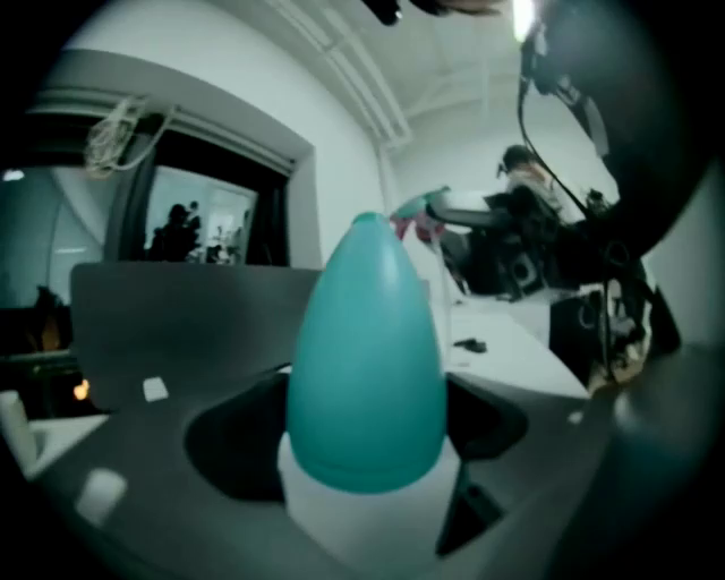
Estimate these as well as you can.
As for the bottle @ (365, 352) and the point at (433, 178), the farther away is the point at (433, 178).
The point at (511, 195) sits 0.4 ft from the camera.
The distance from the camera to the point at (432, 176) is 5.2 ft.
The point at (408, 402) is at a depth of 0.2 ft.
